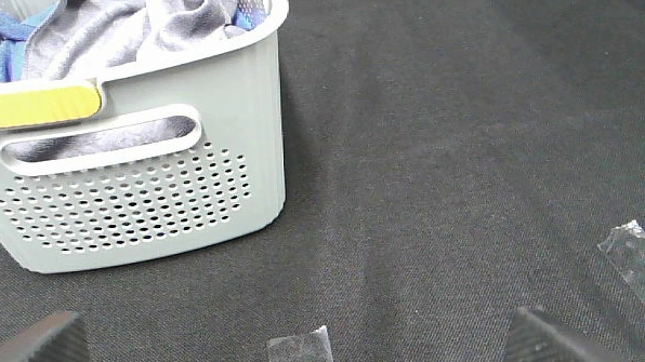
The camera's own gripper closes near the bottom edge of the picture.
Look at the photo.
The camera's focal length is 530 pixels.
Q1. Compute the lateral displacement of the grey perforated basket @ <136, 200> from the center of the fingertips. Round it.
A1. 0.11 m to the left

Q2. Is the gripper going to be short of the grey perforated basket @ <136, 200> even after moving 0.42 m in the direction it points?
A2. no

